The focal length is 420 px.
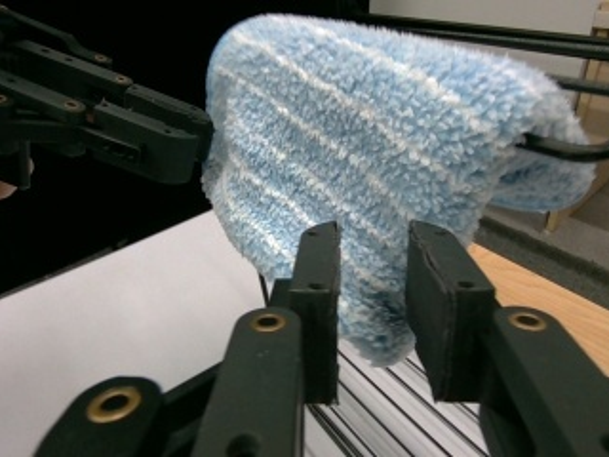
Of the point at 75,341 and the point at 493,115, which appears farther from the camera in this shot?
the point at 75,341

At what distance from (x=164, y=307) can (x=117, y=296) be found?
0.07m

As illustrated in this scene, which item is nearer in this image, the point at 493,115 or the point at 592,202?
the point at 493,115

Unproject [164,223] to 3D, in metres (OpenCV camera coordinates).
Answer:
(-0.538, -0.019, 1.648)

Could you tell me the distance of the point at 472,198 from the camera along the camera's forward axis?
0.387ft

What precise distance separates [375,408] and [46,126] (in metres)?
0.29

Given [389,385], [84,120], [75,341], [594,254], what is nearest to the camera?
[84,120]

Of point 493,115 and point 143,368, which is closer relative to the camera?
point 493,115

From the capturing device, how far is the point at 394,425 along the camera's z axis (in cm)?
31.5

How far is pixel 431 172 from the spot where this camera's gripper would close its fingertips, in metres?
0.03

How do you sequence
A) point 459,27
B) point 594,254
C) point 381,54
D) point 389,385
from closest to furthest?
point 381,54
point 389,385
point 459,27
point 594,254

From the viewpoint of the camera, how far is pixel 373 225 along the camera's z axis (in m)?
0.12

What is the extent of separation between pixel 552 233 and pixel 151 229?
4.863 ft

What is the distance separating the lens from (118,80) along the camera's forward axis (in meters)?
0.19

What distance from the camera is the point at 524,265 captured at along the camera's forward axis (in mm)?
1303

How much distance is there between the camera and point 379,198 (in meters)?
0.12

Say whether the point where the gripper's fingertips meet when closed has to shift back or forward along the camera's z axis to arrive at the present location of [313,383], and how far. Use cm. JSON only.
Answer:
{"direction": "back", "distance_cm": 3.7}

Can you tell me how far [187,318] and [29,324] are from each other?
170 mm

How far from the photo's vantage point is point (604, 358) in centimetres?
35.1

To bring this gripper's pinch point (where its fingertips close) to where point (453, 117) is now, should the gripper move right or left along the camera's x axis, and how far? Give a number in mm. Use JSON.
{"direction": "right", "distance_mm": 25}

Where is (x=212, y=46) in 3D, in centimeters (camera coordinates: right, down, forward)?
(-29.7, -59.1, 136.6)

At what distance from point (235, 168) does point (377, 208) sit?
0.09 meters

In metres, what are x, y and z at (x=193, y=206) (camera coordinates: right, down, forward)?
(-0.438, -0.087, 1.682)

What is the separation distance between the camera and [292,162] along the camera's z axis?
0.16 metres

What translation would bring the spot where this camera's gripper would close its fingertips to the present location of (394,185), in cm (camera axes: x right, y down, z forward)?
(0.9, -1.9, 1.1)

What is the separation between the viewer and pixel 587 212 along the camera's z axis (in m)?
1.47
